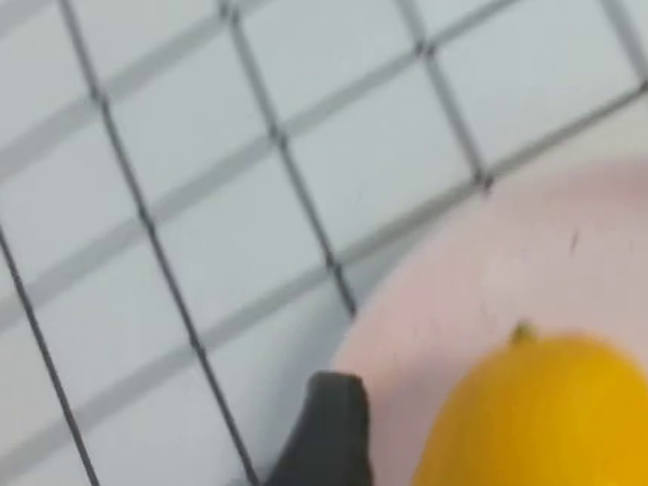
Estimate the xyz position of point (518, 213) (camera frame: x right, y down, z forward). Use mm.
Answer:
(51, -8, 240)

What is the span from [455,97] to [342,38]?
3.9cm

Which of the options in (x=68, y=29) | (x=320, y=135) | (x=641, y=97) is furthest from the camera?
(x=68, y=29)

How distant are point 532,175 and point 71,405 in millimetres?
157

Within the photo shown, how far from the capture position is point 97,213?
11.37 inches

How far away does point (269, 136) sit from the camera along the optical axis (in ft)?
0.90

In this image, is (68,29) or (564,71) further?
(68,29)

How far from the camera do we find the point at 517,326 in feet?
0.80

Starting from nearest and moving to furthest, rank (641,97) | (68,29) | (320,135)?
1. (641,97)
2. (320,135)
3. (68,29)

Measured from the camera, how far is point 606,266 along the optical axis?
0.24 metres

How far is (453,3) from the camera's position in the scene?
0.26 meters

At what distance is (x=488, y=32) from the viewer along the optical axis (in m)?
0.26

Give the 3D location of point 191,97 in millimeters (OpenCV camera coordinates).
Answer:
(-41, -45, 283)

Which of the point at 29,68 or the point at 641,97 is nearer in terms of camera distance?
the point at 641,97

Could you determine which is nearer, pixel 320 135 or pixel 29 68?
pixel 320 135

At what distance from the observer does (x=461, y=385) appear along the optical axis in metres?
0.21

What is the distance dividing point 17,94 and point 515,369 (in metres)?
0.19

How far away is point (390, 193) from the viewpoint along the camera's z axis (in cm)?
26.2

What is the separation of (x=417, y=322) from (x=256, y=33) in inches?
4.02

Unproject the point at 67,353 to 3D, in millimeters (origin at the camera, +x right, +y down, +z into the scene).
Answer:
(-82, 35, 288)

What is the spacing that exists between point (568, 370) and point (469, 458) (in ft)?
0.09

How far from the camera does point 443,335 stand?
0.816 ft

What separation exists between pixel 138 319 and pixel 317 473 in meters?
0.21
